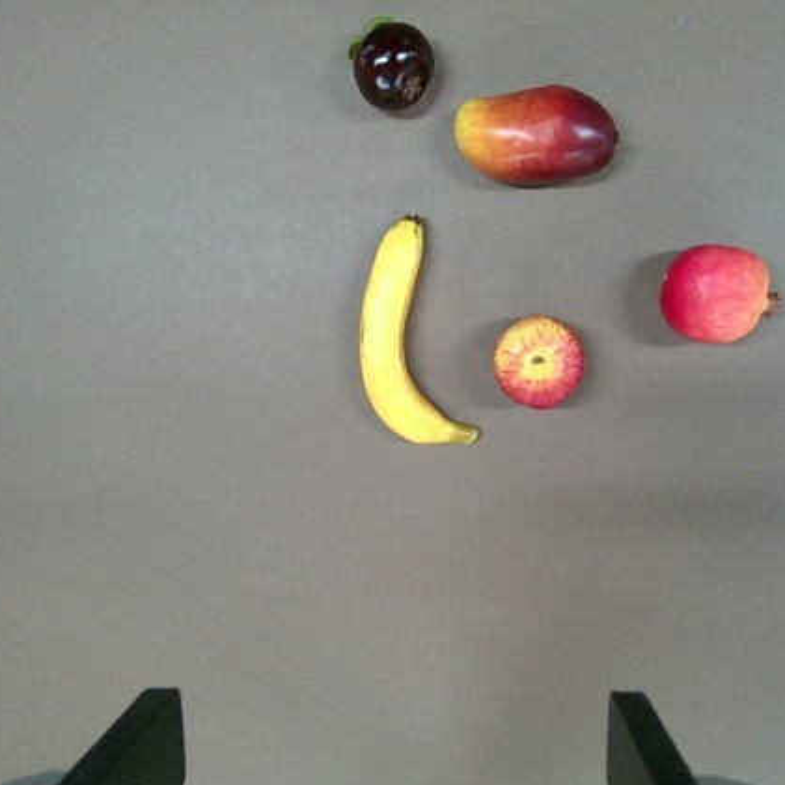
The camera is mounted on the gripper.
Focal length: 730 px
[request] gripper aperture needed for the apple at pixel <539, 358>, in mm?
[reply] Approximately 69 millimeters.
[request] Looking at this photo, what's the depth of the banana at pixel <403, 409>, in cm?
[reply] Approximately 60 centimeters.
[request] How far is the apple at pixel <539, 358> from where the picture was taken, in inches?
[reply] Approximately 22 inches.
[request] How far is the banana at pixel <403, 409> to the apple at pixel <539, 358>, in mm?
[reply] Approximately 123 millimeters.
